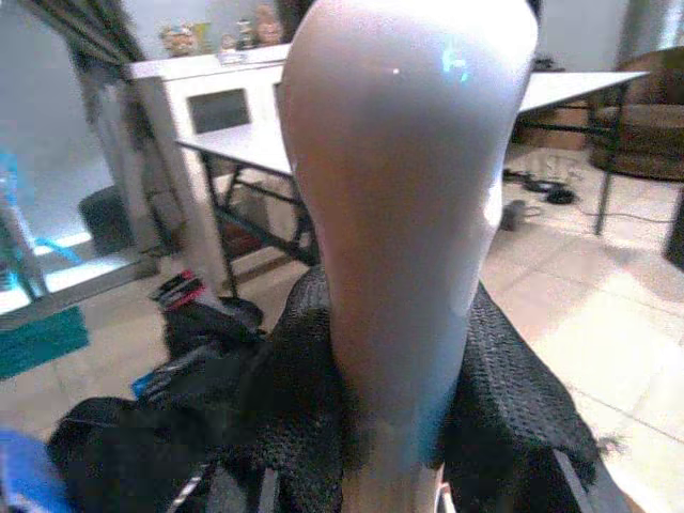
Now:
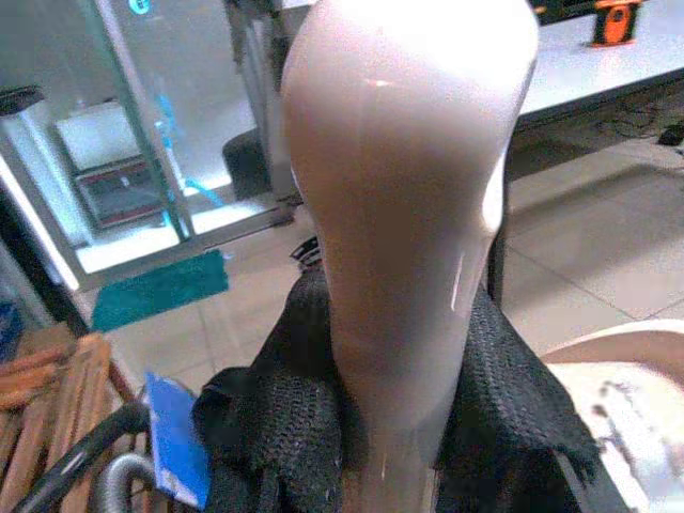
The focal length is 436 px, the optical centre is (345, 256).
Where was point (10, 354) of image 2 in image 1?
out of view
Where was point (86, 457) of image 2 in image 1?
out of view
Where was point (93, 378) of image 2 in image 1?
out of view
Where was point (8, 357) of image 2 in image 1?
out of view
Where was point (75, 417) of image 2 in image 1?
out of view
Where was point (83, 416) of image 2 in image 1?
out of view
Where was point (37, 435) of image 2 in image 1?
out of view
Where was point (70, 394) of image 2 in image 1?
out of view
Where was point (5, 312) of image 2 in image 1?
out of view
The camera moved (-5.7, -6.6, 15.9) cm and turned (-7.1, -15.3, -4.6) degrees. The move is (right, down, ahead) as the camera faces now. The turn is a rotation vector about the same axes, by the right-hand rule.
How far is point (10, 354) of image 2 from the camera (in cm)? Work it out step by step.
Same point in image 1: out of view, so can't triangulate
Estimated depth ≈ 91.3 cm
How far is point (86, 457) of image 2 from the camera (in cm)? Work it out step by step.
Same point in image 1: out of view, so can't triangulate
Estimated depth ≈ 56.2 cm
